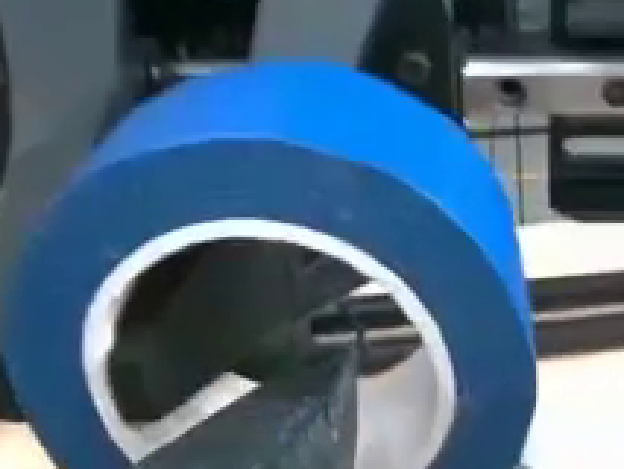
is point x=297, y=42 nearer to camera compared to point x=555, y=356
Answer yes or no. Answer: Yes.
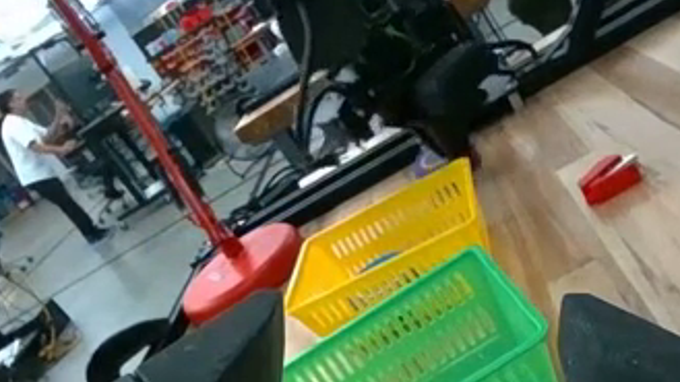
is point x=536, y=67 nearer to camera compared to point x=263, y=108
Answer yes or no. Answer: Yes.
